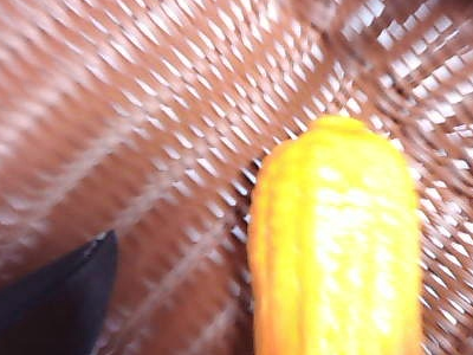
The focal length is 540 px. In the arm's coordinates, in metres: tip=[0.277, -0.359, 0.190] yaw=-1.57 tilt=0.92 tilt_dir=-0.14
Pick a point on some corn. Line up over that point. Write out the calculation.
Corn: pixel (336, 270)
Spot straight below the gripper: (300, 248)
Gap right in the image ≈ 0.007 m
Gap up in the image ≈ -0.008 m
Image right, in the arm's axes = (cos(yaw), sin(yaw)) = (cos(-1.57), sin(-1.57)) = (0.001, -1.000)
Image up, in the arm's axes = (-sin(yaw), cos(yaw)) = (1.000, 0.001)
Move = gap right · image right + gap up · image up = 0.007 · (0.001, -1.000) + (-0.008) · (1.000, 0.001) = (-0.008, -0.007) m
New position = tip + move = (0.277, -0.359) + (-0.008, -0.007) = (0.269, -0.366) m
Distance to move = √((-0.008)² + (-0.007)²) = 0.011 m
Lined up before moving (within 0.02 m)? 0.011 < 0.02, so yes
